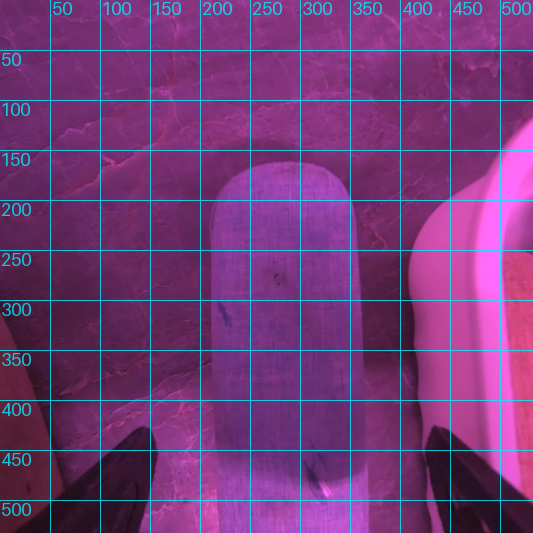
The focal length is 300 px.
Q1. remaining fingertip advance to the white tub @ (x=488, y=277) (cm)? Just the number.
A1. 0.7

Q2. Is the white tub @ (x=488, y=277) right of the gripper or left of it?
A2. right

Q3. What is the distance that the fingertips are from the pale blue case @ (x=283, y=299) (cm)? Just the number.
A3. 4.3

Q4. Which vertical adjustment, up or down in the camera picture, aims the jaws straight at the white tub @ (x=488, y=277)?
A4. up

